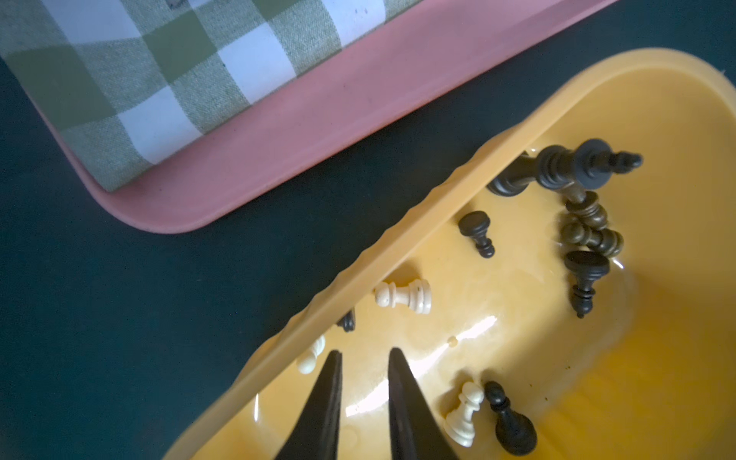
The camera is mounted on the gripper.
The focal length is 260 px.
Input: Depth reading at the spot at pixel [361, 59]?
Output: around 121 mm
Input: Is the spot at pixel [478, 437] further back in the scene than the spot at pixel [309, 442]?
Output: yes
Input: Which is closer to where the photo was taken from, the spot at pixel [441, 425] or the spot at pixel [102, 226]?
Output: the spot at pixel [102, 226]
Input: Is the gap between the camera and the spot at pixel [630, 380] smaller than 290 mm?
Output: yes
